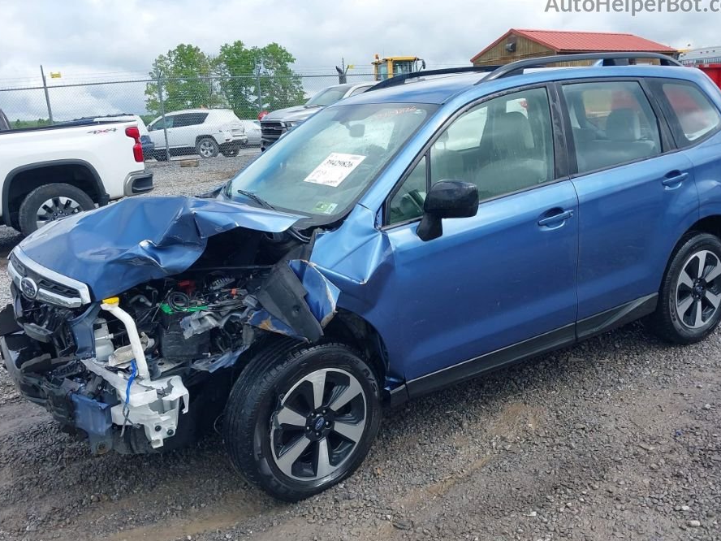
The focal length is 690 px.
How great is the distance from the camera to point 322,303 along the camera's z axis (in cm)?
281

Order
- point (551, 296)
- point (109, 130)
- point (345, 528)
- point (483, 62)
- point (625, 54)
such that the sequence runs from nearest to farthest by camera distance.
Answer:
point (345, 528), point (551, 296), point (625, 54), point (109, 130), point (483, 62)

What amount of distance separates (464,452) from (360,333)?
34.2 inches

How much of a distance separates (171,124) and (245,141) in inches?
85.5

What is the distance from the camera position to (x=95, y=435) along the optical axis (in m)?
2.80

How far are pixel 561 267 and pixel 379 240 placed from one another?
112cm

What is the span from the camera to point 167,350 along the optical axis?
285 centimetres

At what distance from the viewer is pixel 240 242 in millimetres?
3136

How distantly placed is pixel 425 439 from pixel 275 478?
0.95 m

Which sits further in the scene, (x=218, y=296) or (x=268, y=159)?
(x=268, y=159)

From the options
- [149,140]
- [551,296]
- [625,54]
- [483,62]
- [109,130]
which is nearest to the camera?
[551,296]

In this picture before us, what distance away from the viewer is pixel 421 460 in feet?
11.2

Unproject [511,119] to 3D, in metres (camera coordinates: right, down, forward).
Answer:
(0.81, -0.80, 3.68)

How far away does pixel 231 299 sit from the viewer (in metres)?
2.98

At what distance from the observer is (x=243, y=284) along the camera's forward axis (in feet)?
10.1

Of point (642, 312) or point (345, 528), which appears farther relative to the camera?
point (642, 312)

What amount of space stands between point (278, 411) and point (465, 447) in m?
1.10

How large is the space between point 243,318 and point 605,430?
201 cm

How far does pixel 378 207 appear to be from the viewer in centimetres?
316

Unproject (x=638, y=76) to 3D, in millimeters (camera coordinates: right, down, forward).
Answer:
(1705, -1187, 4219)

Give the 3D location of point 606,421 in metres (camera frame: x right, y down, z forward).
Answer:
(1.32, 0.81, 3.69)

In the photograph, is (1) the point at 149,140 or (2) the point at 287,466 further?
(1) the point at 149,140

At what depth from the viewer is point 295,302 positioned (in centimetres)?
281
